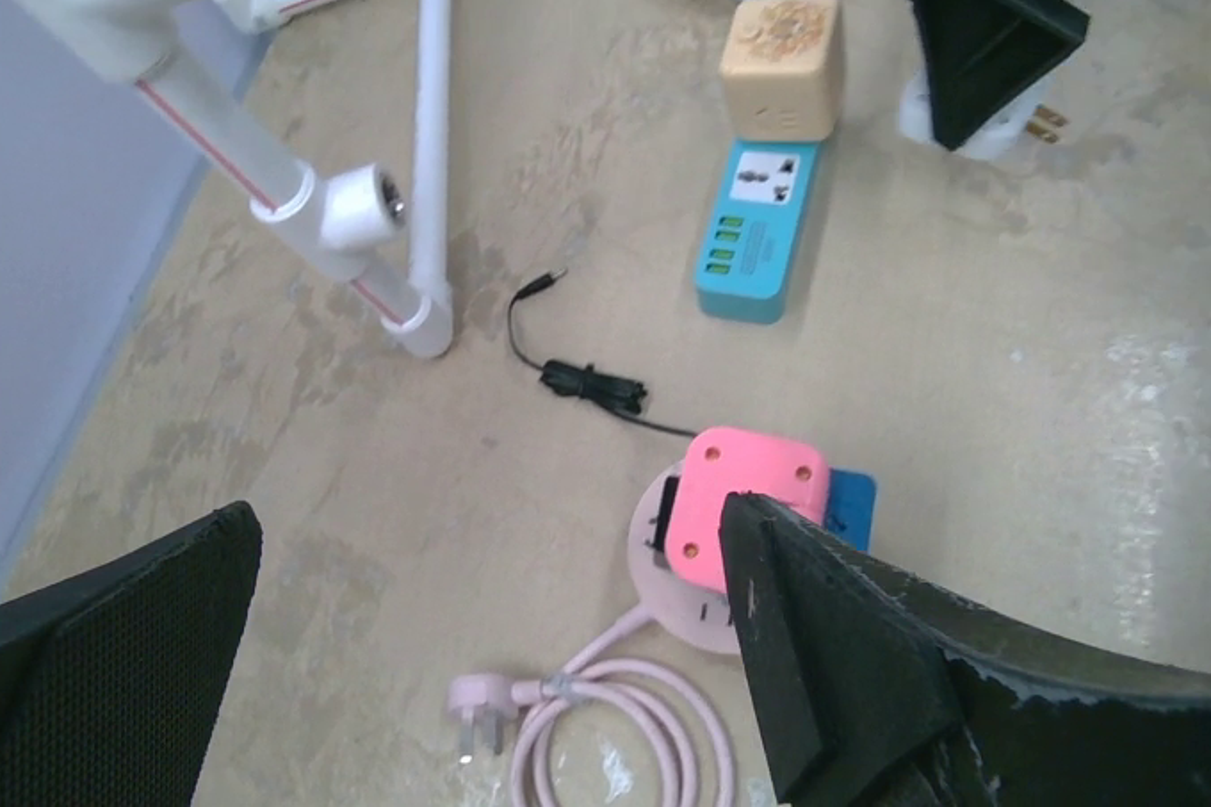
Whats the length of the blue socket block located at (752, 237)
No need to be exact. about 11 cm
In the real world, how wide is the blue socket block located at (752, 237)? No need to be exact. about 5 cm
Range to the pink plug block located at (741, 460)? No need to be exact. about 31 cm
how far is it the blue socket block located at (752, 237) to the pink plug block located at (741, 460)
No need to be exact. about 17 cm
